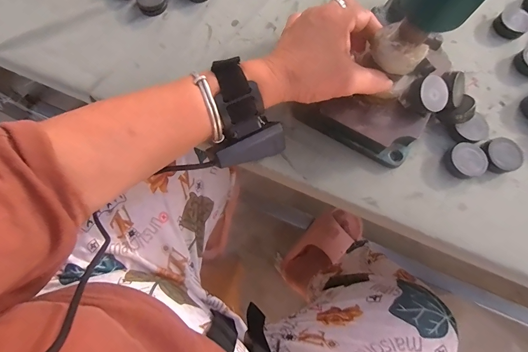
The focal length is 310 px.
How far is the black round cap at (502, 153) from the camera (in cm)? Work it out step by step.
Opposite edges: (484, 152), (523, 152)
Physical size ≈ 3.8 cm
Size in the image = 523 − 484 = 39 px
Distance = focal length × physical size / size in the image = 310 × 3.8 / 39 = 30.2 cm
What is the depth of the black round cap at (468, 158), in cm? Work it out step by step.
Opposite edges: (443, 161), (488, 161)
Physical size ≈ 4.4 cm
Size in the image = 488 − 443 = 45 px
Distance = focal length × physical size / size in the image = 310 × 4.4 / 45 = 30.3 cm
